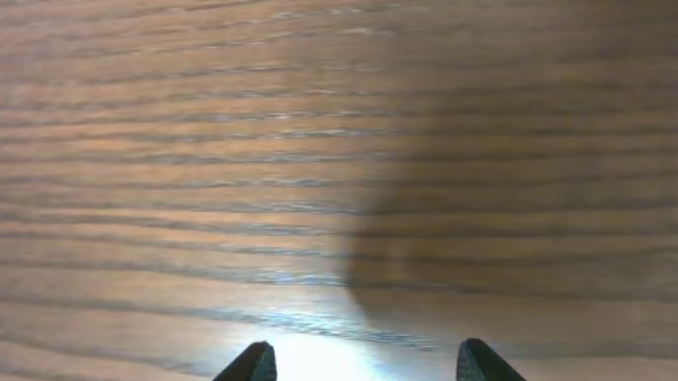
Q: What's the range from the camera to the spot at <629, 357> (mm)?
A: 111 millimeters
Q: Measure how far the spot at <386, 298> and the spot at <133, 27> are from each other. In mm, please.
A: 111 millimeters
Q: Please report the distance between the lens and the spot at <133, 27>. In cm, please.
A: 14.3 centimeters
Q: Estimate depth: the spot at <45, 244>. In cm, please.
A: 14.7 centimeters
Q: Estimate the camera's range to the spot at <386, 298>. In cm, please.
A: 12.4 centimeters
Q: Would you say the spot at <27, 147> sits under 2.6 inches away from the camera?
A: nope
